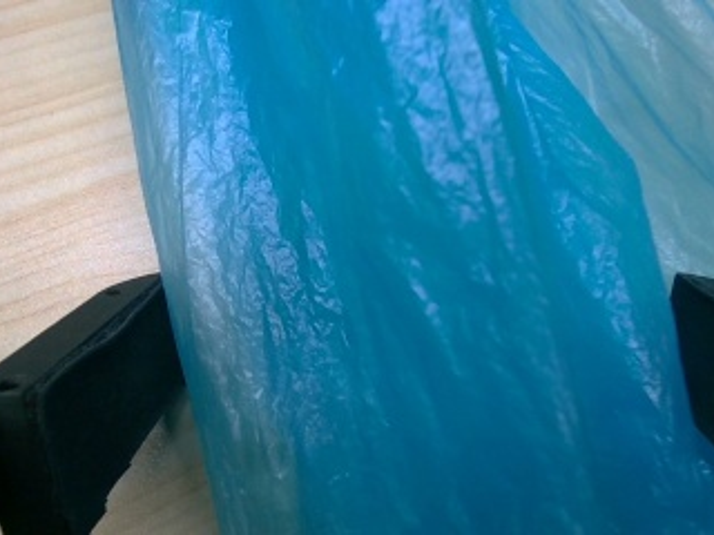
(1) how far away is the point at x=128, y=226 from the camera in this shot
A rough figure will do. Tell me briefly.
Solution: 11 cm, roughly.
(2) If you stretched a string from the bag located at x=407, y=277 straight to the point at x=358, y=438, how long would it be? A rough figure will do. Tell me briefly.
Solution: Just about 3 cm.
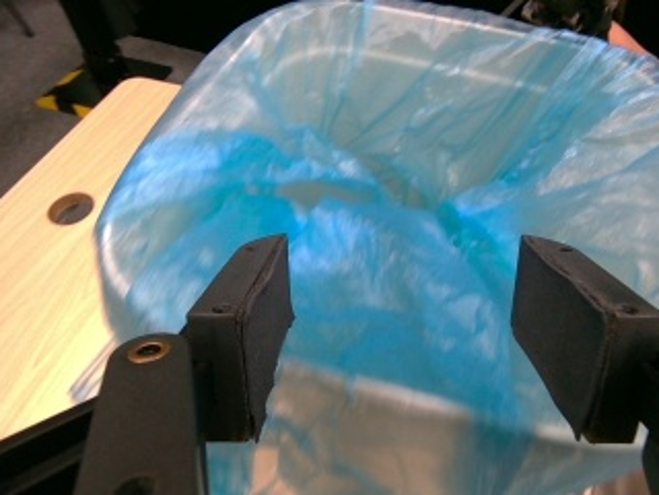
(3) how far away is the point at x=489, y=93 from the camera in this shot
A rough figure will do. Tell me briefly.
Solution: 21 cm, roughly.
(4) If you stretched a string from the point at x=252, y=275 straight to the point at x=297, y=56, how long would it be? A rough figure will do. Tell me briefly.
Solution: Just about 16 cm.
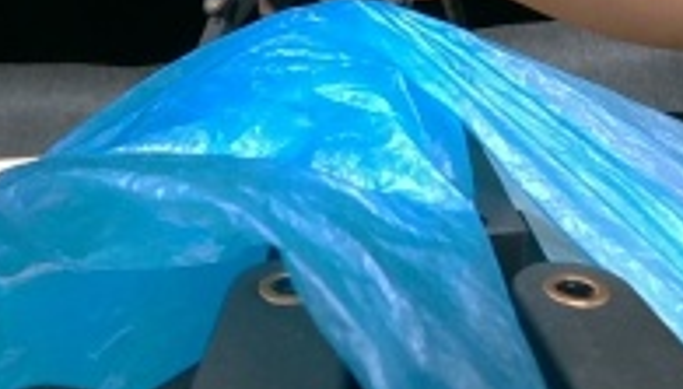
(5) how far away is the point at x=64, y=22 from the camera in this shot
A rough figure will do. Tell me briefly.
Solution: 162 cm, roughly.
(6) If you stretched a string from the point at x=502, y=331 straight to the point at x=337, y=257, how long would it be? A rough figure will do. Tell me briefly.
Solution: Just about 2 cm.
